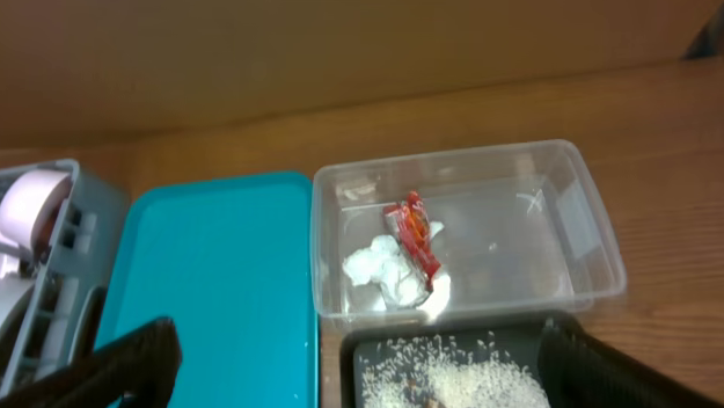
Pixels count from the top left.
Straight-line distance, point (456,296) to point (101,342), in centimeters? Return JSON.

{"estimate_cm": 47.8}

Straight-line distance, point (46,92) to point (525,271), in centimeters? Return JSON.

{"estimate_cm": 74.9}

Straight-line distance, point (579,23) to point (298,364), in centimeters? Return JSON.

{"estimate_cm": 59.0}

Is the separation between point (525,271) and the camera under 20 cm? Return JSON.

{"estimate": false}

How far does the camera sit from point (456,296), in centimeters? Return JSON.

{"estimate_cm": 47.2}

the depth at point (9,145), in centimeters? Return JSON.

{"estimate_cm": 69.4}

does the camera sit more than 110 cm from point (298,364)
Return JSON.

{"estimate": false}

